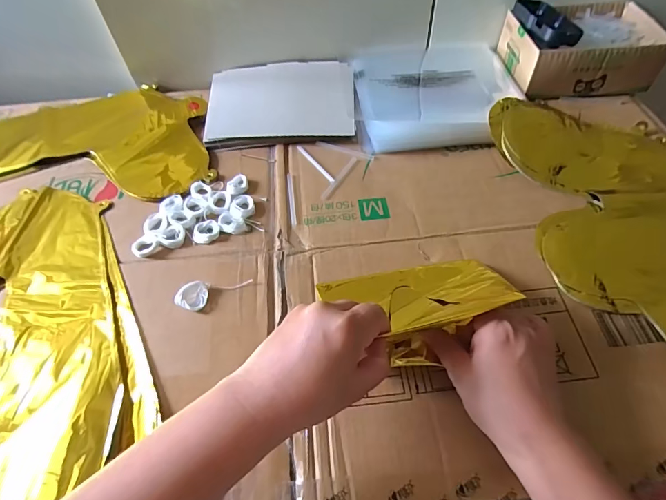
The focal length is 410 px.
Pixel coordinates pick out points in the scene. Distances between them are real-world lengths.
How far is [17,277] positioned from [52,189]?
0.135 metres

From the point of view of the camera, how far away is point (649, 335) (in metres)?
0.378

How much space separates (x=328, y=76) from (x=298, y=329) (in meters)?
0.466

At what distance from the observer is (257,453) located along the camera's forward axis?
0.800 ft

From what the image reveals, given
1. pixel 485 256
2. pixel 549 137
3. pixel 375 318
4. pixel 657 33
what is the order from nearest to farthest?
pixel 375 318, pixel 485 256, pixel 549 137, pixel 657 33

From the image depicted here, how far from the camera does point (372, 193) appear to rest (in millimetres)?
494

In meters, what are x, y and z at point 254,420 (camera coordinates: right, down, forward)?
(-0.046, 0.099, 0.239)

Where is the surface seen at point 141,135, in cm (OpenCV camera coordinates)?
(-26.4, -15.8, 56.6)

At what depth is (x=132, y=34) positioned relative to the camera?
0.609 m

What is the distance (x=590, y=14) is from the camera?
612 millimetres

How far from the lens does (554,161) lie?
49.7 centimetres

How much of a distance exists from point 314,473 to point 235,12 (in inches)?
26.66

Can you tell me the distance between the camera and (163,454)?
0.223 metres

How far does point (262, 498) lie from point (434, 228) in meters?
0.307

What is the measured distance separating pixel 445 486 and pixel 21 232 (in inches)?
20.38

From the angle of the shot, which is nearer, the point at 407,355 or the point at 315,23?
the point at 407,355

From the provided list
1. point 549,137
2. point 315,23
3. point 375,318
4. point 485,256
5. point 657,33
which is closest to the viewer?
point 375,318

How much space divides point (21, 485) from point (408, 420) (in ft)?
1.015

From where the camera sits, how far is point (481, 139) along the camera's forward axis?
538 millimetres

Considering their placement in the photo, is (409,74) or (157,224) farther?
(409,74)

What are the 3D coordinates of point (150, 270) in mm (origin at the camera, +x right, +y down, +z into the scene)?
(-197, 22, 443)

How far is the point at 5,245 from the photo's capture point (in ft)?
1.521

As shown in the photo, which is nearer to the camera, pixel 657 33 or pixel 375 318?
pixel 375 318
